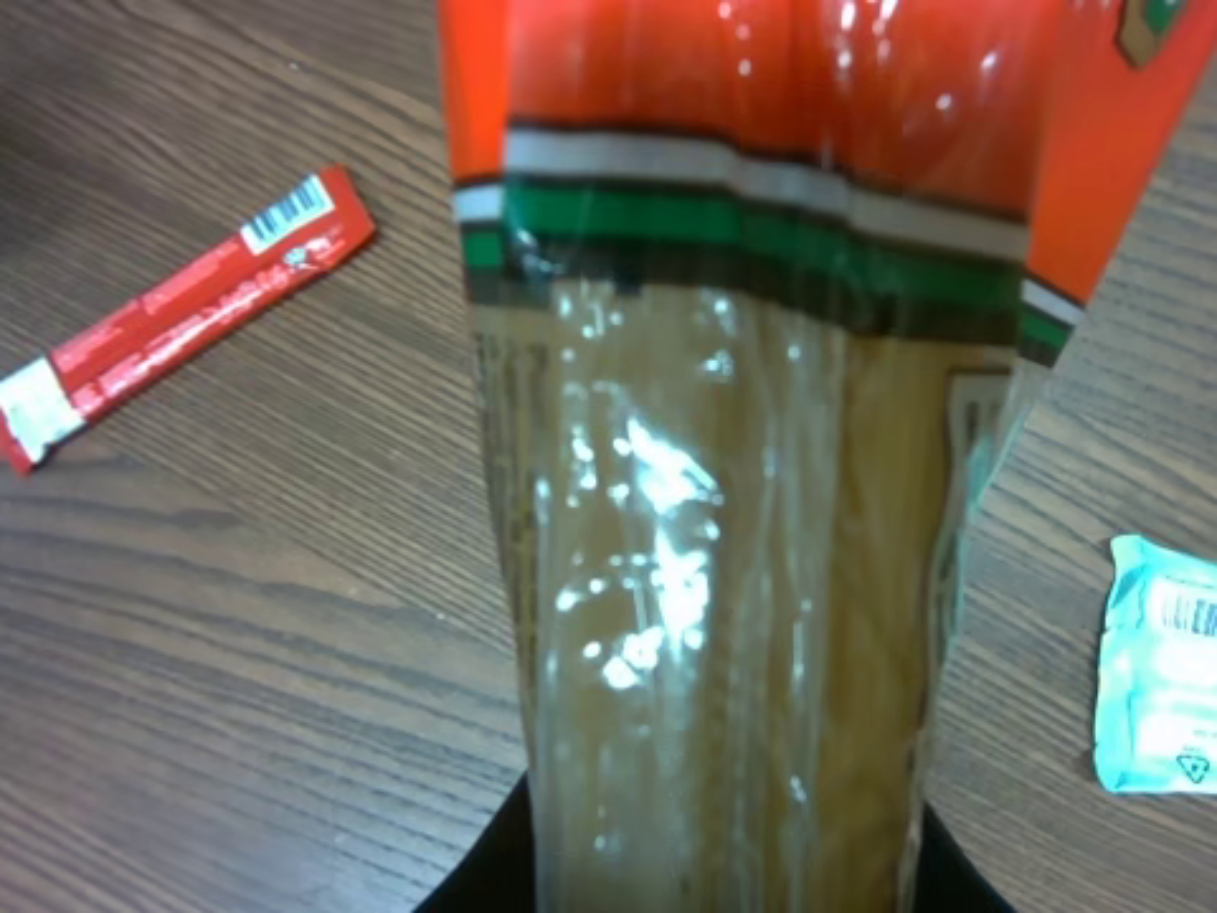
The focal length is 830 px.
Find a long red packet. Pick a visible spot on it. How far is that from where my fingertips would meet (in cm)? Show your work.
Where the fingertips would meet: pixel (731, 755), depth ≈ 9.5 cm
Long red packet: pixel (310, 229), depth ≈ 29.2 cm
Ahead = object depth − fingertip depth = 29.2 − 9.5 = 19.7 cm
Right of the fingertips ≈ -15.0 cm
Down from the fingertips ≈ -11.5 cm
Total distance = √(ahead² + right² + down²) = √(19.7² + (-15.0)² + (-11.5)²) = 27.3 cm
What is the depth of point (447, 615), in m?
0.287
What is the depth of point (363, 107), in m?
0.305
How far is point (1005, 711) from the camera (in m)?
0.276
